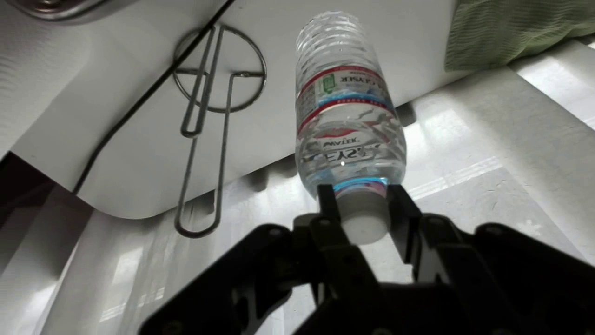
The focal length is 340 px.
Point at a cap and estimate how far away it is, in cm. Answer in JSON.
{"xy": [362, 204], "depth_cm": 16.0}
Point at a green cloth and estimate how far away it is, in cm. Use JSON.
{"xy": [503, 29], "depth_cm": 45.2}
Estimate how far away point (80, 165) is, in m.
0.557
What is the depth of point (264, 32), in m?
0.436
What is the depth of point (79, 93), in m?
0.469
